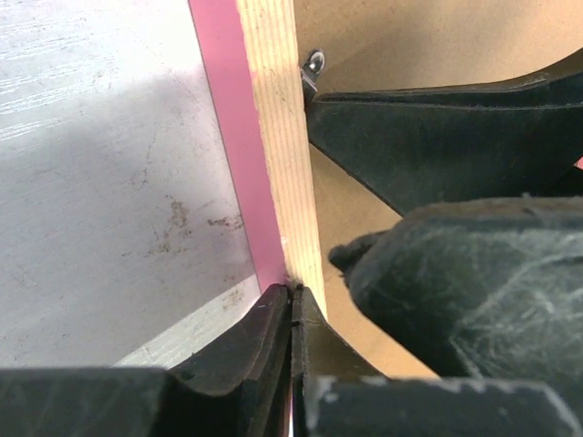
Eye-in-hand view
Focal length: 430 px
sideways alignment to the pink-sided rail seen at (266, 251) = 0.008 meters to the left
